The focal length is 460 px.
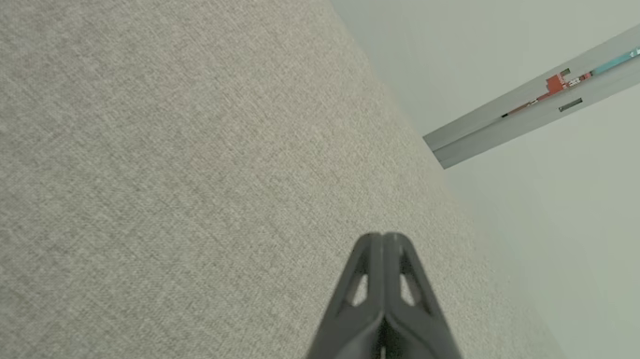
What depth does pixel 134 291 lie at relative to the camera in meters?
0.164

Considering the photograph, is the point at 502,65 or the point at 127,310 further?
the point at 502,65

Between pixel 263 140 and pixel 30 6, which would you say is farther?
pixel 263 140

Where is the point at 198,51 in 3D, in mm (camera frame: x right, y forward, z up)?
(-59, 240, 63)

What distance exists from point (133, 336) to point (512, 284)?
412 mm

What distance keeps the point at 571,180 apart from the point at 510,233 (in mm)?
150

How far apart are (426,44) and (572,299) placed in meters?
0.589

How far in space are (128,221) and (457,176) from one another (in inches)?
27.63

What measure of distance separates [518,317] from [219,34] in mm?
374

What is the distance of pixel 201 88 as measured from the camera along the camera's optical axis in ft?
0.751

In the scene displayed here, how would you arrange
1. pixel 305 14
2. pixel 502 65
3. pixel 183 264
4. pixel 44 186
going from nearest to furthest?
pixel 44 186 → pixel 183 264 → pixel 305 14 → pixel 502 65

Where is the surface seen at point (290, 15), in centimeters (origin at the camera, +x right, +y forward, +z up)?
(-1.9, 33.0, 11.3)

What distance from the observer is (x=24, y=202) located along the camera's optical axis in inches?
5.99

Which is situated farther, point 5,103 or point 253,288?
point 253,288

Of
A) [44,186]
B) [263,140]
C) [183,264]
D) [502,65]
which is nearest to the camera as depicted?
[44,186]

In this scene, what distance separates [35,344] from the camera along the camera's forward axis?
138mm

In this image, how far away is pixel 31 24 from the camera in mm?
181

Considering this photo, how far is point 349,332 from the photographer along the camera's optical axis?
2.71 inches

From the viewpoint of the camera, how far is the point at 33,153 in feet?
0.527

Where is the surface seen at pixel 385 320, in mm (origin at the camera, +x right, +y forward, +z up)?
(11, 71, -23)

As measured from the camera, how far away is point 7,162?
15.4cm

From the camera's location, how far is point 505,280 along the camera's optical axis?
45.5cm

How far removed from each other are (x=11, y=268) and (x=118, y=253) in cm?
3.2
